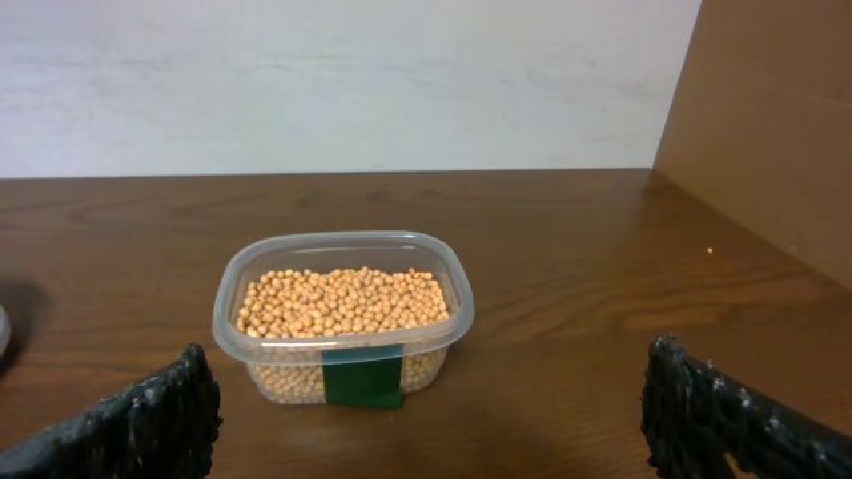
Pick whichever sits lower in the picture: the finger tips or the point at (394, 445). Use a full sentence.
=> The point at (394, 445) is lower in the picture.
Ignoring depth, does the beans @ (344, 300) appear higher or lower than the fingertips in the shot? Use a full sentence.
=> The beans @ (344, 300) is higher in the shot.
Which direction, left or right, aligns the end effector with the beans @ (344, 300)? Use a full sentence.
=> Measured against the claw, the beans @ (344, 300) lie left.
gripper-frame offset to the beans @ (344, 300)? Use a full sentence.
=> In the tool frame, the offset from the fingertips to the beans @ (344, 300) is 5.2cm to the left, 8.3cm down and 16.7cm forward.
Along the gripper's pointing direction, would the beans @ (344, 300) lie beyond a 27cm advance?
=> No
